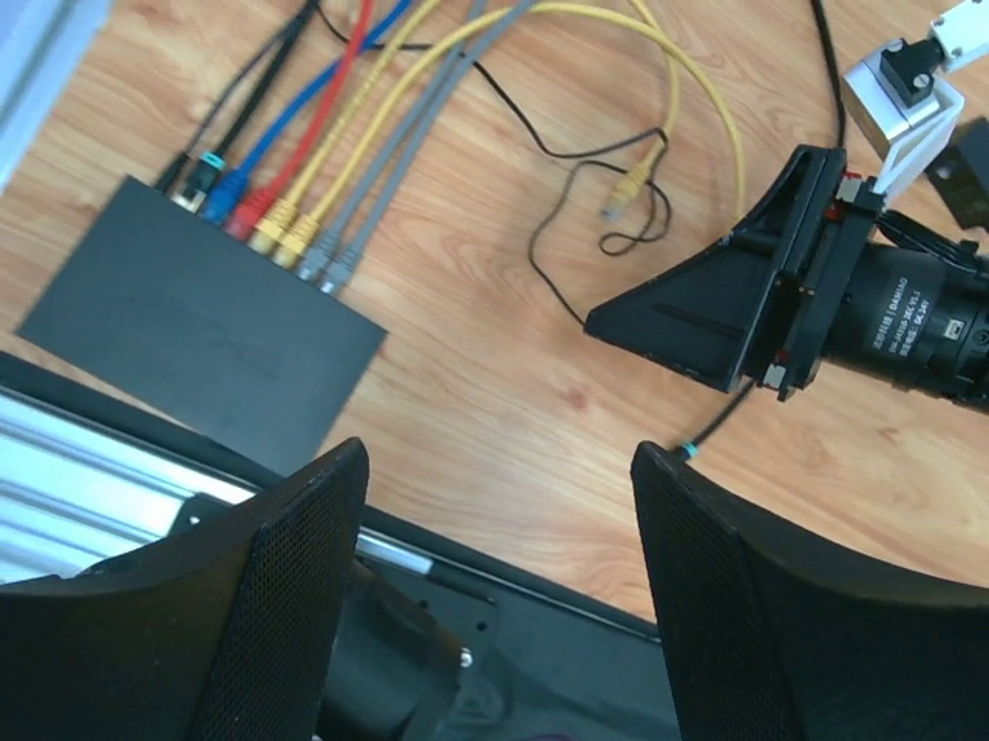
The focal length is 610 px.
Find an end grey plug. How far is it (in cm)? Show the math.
Pixel: (320, 250)
Edge pixels: (305, 279), (331, 232)
Apparent span = sqrt((331 - 305)^2 + (279 - 232)^2) = 54 px
Physical span ≈ 3.1 cm
Distance from the camera = focal length * physical span / apparent span = 610 * 3.1 / 54 = 35.0 cm
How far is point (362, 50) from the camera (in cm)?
36.1
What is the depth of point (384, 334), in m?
0.345
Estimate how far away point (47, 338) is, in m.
0.300
